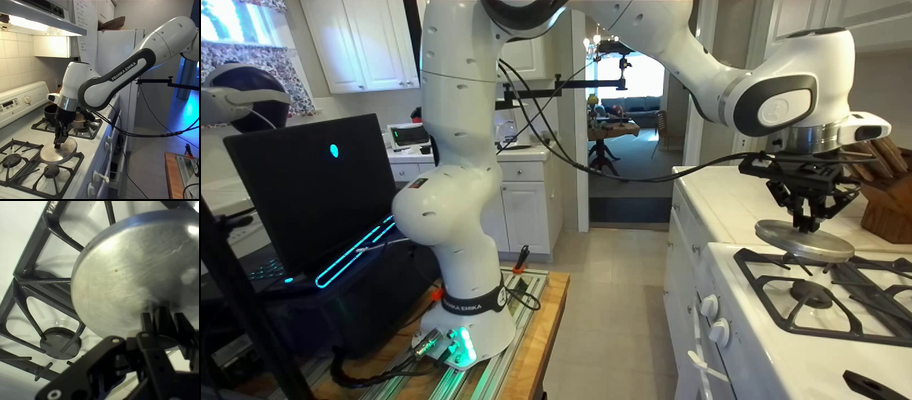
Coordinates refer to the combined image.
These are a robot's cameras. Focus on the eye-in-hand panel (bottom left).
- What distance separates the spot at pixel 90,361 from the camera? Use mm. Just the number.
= 103
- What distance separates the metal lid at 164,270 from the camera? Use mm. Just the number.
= 138
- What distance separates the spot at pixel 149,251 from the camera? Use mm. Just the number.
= 130
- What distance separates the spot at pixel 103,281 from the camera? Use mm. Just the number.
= 153
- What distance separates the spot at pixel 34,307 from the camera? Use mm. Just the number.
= 399
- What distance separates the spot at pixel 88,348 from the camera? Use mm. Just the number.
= 451
